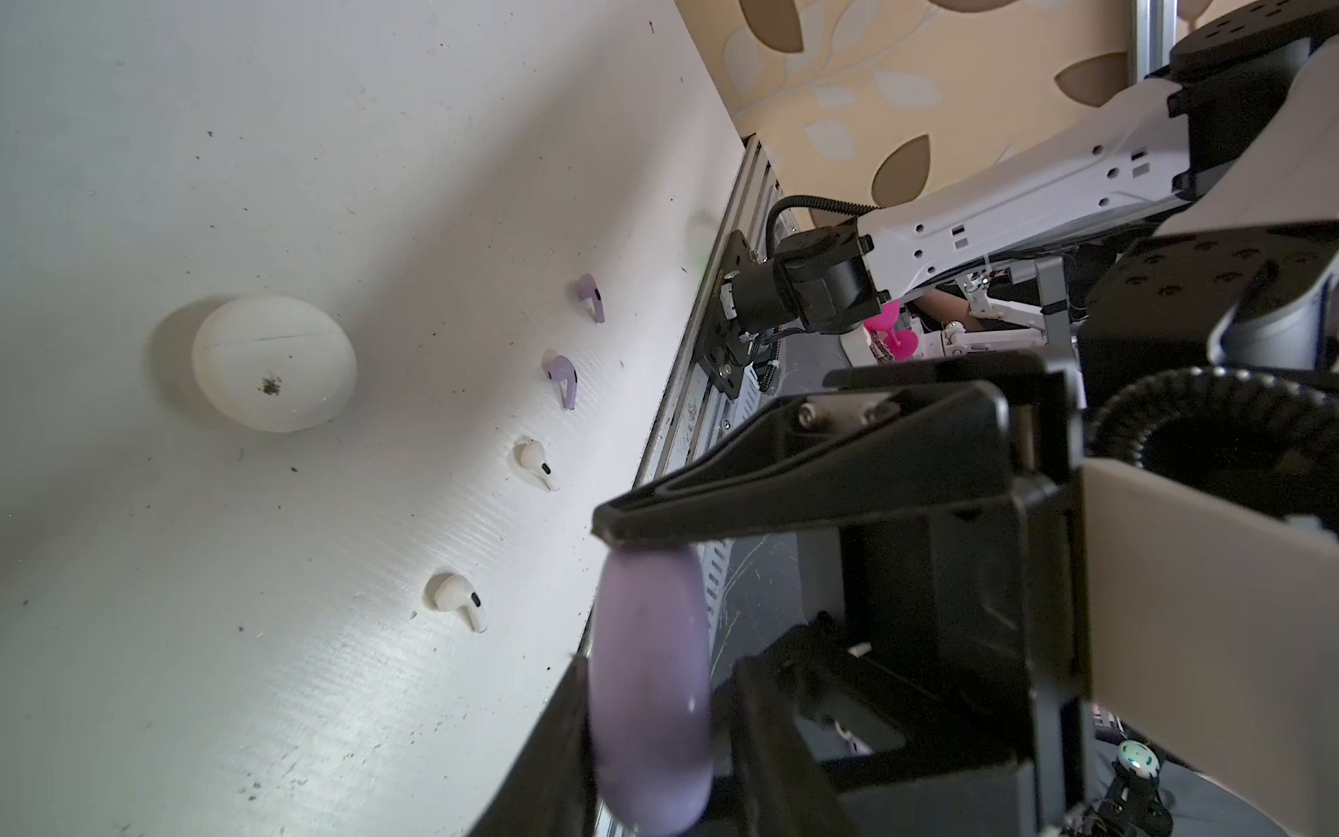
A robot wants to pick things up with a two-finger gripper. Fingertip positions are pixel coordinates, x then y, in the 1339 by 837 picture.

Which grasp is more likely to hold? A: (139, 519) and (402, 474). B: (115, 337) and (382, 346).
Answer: B

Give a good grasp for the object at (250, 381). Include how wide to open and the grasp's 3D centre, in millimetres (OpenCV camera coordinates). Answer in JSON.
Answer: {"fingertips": [[176, 293], [358, 432]], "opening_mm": 71, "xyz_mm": [-152, -17, 181]}

